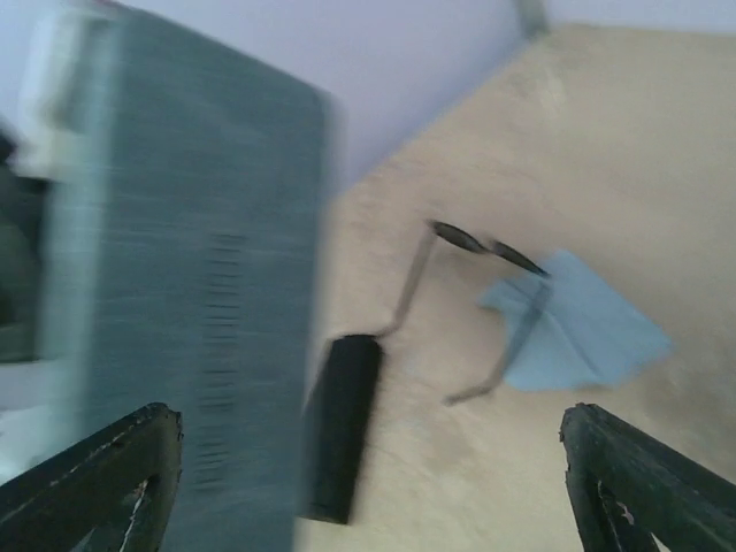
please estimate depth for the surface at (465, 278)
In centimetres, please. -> 46.3
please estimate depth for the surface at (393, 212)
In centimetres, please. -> 59.0
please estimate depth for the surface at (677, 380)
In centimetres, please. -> 31.3
